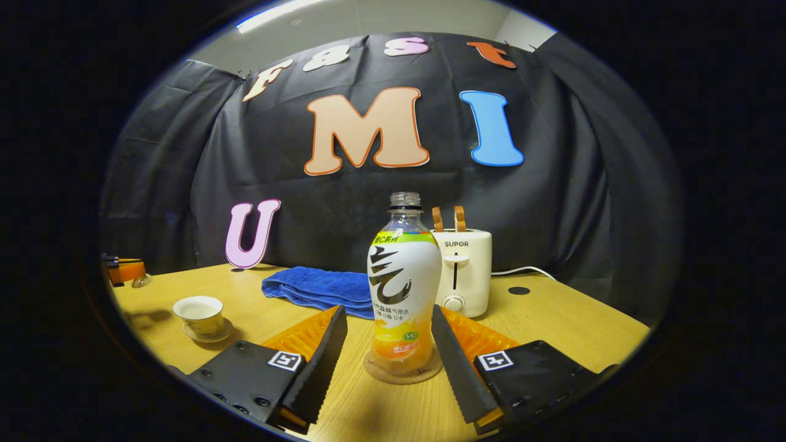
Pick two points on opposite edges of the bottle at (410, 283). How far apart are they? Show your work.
Physical size ≈ 5.7 cm
Edges: (369, 285), (438, 282)
Size in the image = √((438 - 369)² + (285 - 282)²) = 69 px
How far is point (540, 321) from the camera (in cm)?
22.9
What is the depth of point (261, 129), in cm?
60.6
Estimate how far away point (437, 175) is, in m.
0.533
